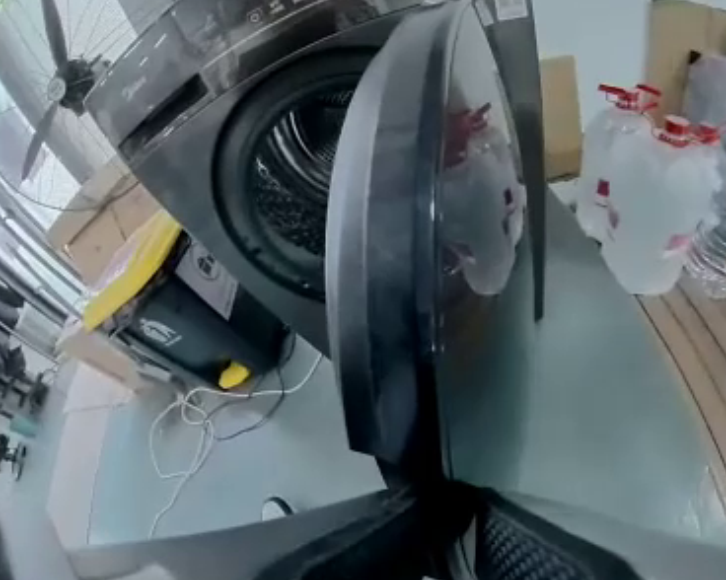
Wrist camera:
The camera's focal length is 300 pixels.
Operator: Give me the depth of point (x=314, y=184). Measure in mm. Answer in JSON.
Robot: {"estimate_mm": 530}
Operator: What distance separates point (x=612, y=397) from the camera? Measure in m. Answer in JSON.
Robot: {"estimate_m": 0.474}
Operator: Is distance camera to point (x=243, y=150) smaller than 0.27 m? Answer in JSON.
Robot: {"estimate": false}
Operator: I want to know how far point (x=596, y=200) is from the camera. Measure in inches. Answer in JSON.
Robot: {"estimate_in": 30.6}
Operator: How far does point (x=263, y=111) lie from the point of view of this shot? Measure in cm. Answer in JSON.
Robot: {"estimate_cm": 37.6}
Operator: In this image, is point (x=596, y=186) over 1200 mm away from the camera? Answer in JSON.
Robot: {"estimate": false}
